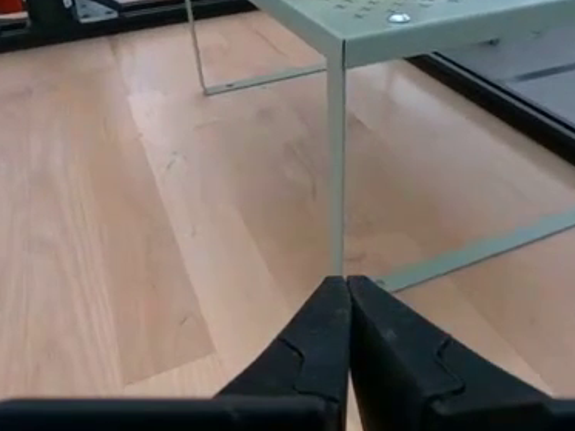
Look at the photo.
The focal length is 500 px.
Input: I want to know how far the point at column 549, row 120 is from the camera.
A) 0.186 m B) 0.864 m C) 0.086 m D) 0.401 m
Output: D
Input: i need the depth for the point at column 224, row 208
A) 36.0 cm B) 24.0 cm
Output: A
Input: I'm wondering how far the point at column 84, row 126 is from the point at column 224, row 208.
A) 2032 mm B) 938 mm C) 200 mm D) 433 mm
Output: C
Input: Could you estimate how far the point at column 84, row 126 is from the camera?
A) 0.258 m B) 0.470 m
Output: B
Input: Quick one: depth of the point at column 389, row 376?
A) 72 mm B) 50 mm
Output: A
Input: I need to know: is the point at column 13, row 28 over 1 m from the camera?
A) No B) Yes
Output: A
